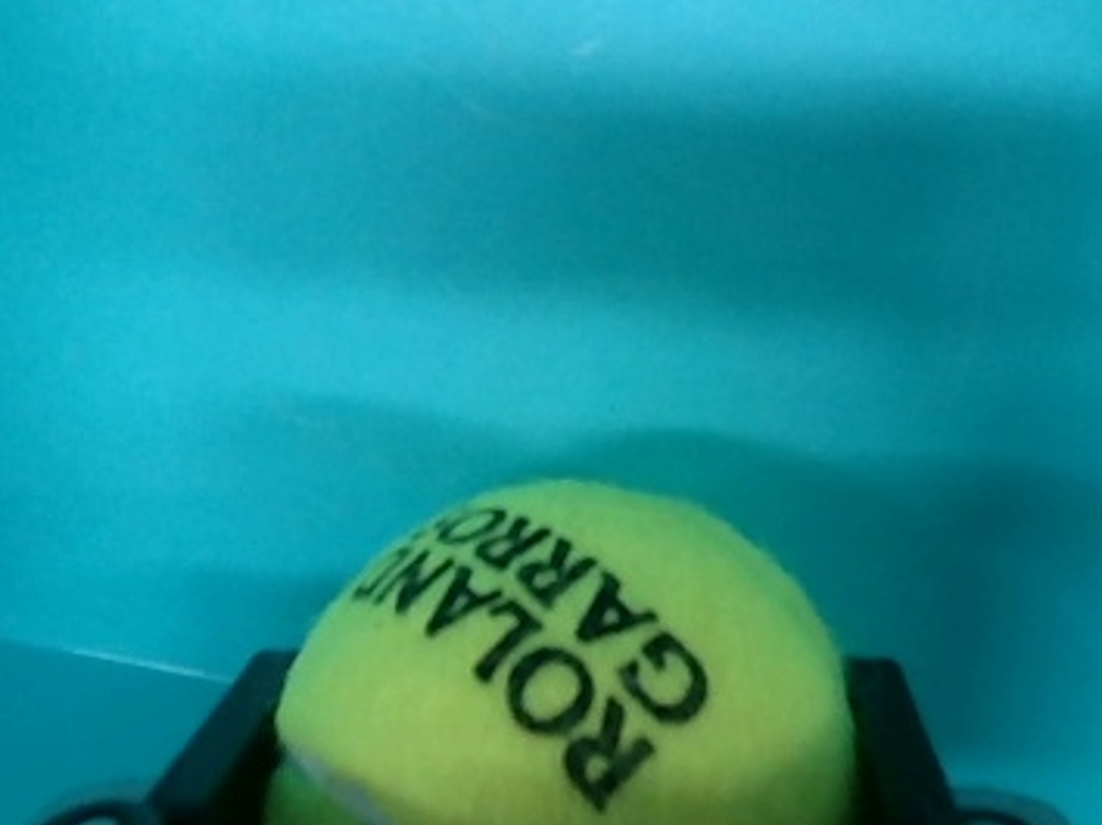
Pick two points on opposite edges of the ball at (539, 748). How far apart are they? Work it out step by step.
True size ≈ 6.0 cm
Opposite edges: (284, 748), (851, 748)
Size in pixels = 851 - 284 = 567 px
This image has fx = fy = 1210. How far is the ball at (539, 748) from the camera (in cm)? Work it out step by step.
Distance = focal length · true size / size in pixels = 1210 · 6.0 / 567 = 12.8 cm
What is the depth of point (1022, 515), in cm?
17.8
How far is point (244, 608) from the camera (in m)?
0.184
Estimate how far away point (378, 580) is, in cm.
13.8
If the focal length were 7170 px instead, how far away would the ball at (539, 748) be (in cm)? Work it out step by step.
Distance = focal length · true size / size in pixels = 7170 · 6.0 / 567 = 75.9 cm
